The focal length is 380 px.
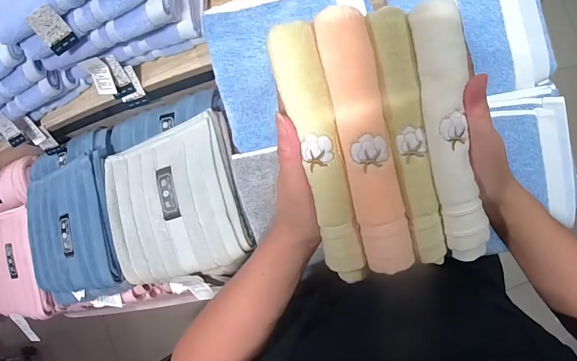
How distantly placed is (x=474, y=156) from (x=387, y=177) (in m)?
0.063

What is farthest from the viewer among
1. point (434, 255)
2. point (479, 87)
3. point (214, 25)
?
point (214, 25)

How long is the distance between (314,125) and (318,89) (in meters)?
0.023

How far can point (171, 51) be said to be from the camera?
0.422 m

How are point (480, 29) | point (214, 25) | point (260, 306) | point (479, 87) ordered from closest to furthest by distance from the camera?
point (479, 87) < point (260, 306) < point (480, 29) < point (214, 25)

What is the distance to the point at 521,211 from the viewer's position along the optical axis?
0.254 m

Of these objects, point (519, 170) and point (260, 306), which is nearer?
point (260, 306)

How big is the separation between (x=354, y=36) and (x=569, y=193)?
0.329 meters

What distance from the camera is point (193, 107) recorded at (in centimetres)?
48.4

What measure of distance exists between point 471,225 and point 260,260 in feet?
0.556

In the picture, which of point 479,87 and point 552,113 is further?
point 552,113

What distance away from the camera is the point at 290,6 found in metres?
0.382

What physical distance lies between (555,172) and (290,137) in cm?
31.2

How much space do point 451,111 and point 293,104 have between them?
10.3 cm

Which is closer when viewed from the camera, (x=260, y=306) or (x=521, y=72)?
(x=260, y=306)

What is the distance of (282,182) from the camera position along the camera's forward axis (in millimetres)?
272

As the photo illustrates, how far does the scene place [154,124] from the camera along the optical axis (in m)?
0.500

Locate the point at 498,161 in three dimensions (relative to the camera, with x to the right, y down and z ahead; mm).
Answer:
(146, -12, 237)

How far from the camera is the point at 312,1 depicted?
0.375 metres

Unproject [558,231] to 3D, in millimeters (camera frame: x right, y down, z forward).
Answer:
(213, 47, 248)

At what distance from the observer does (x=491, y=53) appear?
0.348 m

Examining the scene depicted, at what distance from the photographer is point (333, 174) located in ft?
0.816

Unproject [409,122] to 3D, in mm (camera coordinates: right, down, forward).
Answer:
(79, -38, 238)
